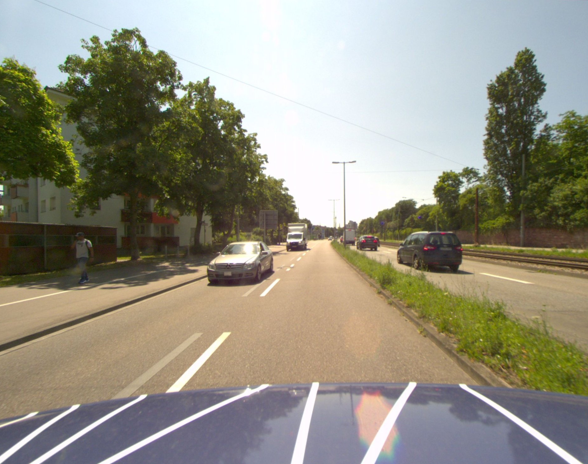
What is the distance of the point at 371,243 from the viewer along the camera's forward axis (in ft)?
94.3

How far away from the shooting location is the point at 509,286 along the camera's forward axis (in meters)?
9.07

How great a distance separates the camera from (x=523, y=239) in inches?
1174

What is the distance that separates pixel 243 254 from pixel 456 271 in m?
8.77

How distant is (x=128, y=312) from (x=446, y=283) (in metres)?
9.72

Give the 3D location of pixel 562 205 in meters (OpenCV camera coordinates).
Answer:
(24.86, -2.44, 24.61)

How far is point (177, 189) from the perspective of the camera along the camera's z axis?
22.5 m

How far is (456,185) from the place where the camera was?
4771 cm

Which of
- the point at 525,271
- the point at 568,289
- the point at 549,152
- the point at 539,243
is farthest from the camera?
the point at 549,152

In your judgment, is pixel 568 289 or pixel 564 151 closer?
pixel 568 289

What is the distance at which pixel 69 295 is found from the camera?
8.67 metres

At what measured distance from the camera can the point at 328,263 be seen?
60.5 feet

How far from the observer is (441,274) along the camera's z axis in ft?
40.1

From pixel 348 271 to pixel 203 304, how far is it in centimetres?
821

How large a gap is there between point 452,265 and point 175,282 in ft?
33.9

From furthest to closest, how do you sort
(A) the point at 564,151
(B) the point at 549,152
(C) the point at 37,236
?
(A) the point at 564,151
(B) the point at 549,152
(C) the point at 37,236

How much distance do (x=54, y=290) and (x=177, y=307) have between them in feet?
15.9

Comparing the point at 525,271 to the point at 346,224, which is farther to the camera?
the point at 346,224

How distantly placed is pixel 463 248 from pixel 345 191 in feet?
55.5

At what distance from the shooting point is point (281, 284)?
1019cm

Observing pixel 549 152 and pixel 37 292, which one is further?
pixel 549 152

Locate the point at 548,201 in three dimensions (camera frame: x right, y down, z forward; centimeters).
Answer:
(2524, -298, 2657)

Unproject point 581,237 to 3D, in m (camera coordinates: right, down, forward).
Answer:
(25.26, 0.47, 23.16)
